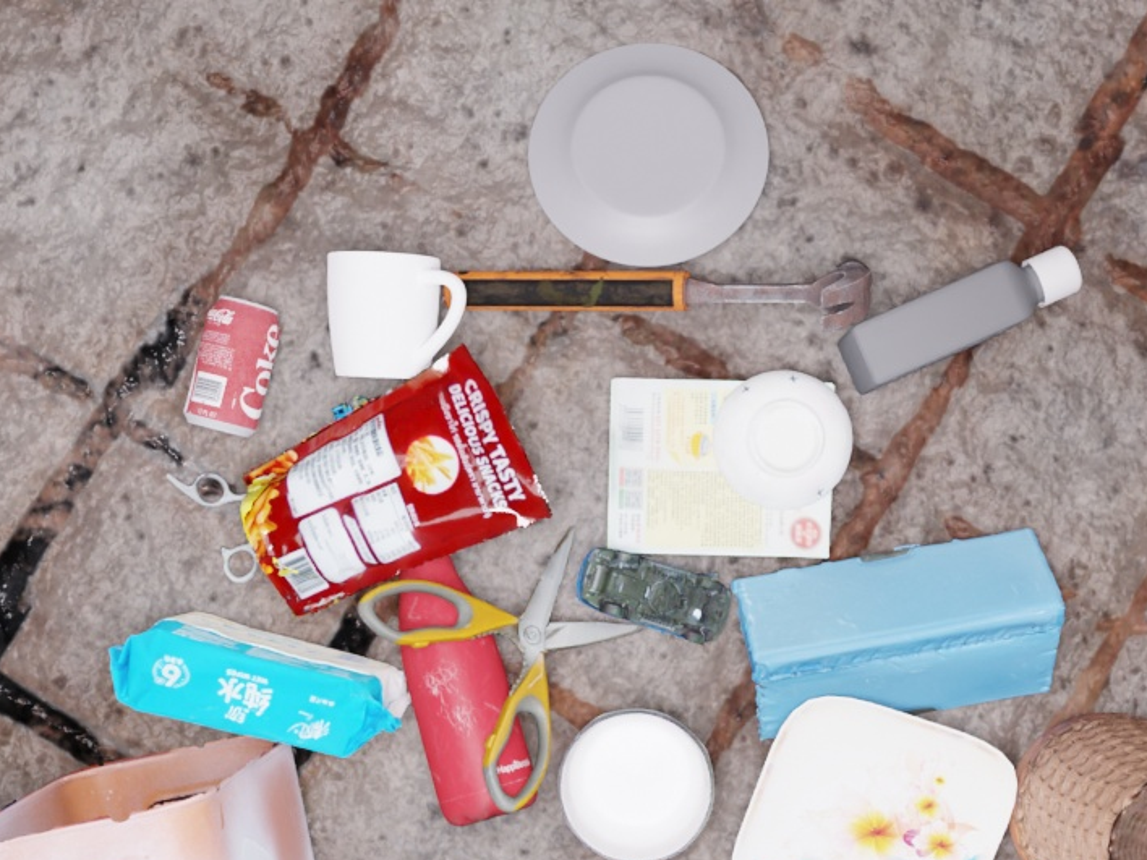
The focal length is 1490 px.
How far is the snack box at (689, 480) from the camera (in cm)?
112.1
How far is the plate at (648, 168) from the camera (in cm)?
110.0
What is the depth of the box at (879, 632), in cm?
112.4
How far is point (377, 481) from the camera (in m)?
1.032
